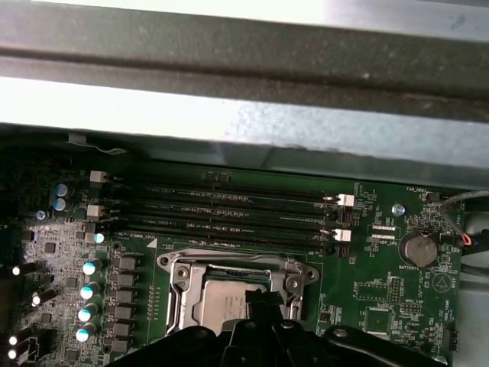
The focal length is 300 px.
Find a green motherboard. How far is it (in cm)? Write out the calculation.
Location: (377, 251)
Opposite edges: (37, 263), (460, 261)
Size in pixels = √((460 - 37)² + (263 - 261)²) = 423 px
Real size ≈ 27.3 cm
Depth = focal length × real size / size in pixels = 300 × 27.3 / 423 = 19.4 cm
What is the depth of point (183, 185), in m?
0.193
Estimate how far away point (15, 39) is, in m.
0.044
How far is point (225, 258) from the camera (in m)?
0.190
